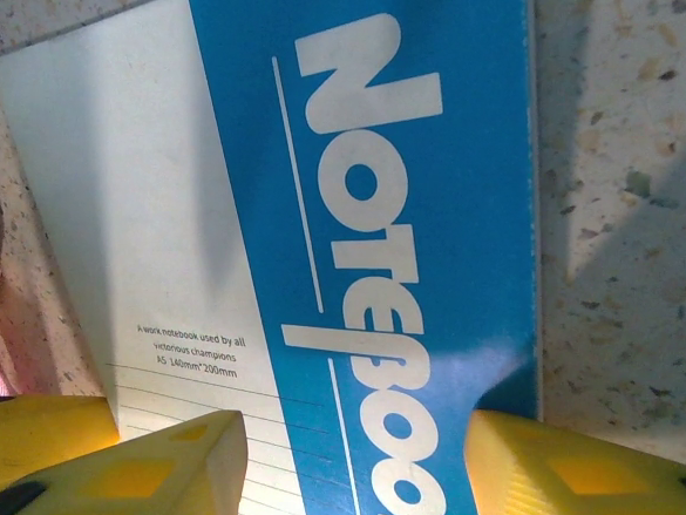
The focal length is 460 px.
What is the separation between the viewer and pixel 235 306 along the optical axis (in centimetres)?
11.5

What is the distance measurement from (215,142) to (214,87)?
0.011 m

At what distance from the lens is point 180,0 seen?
9.3cm

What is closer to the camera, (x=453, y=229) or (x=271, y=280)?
(x=453, y=229)

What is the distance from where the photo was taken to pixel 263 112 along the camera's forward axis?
3.61 inches

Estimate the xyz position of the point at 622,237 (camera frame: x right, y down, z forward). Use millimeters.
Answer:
(42, -3, 68)

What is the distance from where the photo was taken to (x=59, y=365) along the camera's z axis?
0.173m

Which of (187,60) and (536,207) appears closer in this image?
(536,207)

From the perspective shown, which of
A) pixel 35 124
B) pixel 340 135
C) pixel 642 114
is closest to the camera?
pixel 642 114

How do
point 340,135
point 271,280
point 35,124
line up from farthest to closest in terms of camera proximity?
point 35,124
point 271,280
point 340,135

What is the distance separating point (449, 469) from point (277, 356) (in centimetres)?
4.7

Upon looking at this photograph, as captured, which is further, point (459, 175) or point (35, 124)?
point (35, 124)

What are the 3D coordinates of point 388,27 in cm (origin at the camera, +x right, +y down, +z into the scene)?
(0.7, -3.7, 7.5)

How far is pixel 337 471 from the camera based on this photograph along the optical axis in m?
0.116

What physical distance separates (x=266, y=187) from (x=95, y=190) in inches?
2.35

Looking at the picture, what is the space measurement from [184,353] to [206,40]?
3.27 inches

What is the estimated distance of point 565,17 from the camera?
0.062 metres

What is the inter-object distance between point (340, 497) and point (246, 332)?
5.0 cm

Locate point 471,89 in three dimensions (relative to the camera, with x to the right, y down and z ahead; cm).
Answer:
(2.0, -2.6, 7.1)

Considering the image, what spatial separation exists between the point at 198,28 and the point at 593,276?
87mm

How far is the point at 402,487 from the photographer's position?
10.6cm

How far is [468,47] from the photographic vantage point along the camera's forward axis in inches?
2.74

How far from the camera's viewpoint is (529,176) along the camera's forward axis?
0.233 ft
